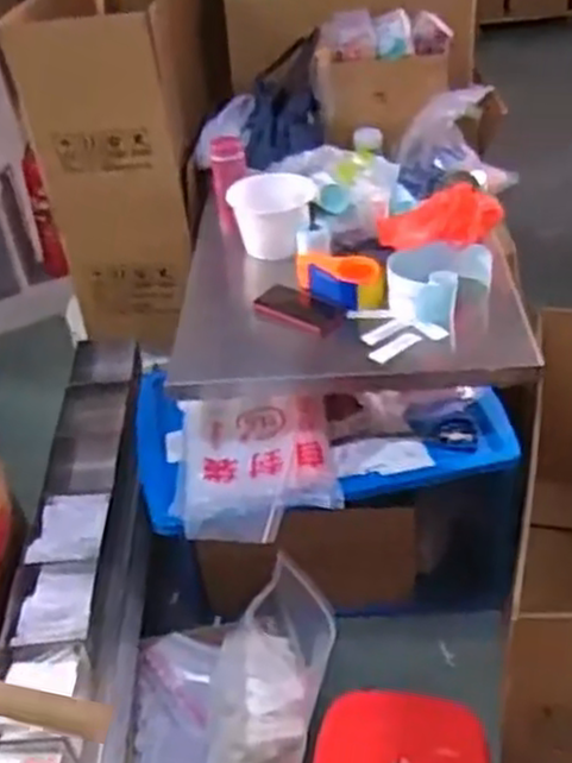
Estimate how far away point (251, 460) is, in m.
1.423
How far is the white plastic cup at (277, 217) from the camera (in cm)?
168.2
